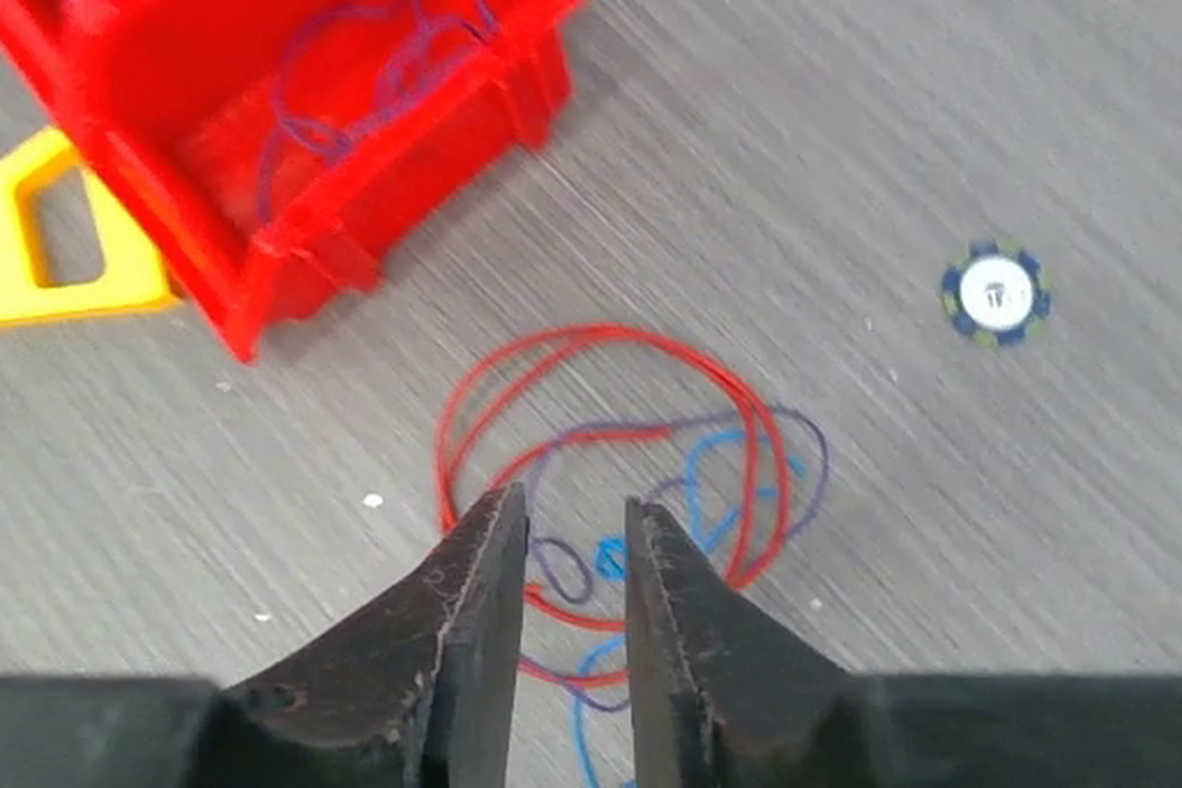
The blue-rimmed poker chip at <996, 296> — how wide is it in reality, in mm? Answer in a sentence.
The span of the blue-rimmed poker chip at <996, 296> from edge to edge is 40mm.
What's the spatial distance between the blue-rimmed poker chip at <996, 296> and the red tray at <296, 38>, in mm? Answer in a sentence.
The distance from the blue-rimmed poker chip at <996, 296> to the red tray at <296, 38> is 305mm.
